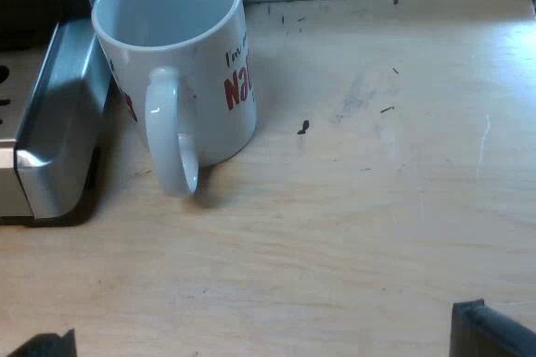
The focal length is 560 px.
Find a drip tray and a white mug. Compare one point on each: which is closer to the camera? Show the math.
Drip tray: at (23, 109), depth ≈ 32.5 cm
White mug: at (176, 51), depth ≈ 28.6 cm
Comparison: 28.6 < 32.5
Closer: white mug
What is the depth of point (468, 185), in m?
0.332
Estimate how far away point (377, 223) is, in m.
0.324
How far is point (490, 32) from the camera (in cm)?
40.1
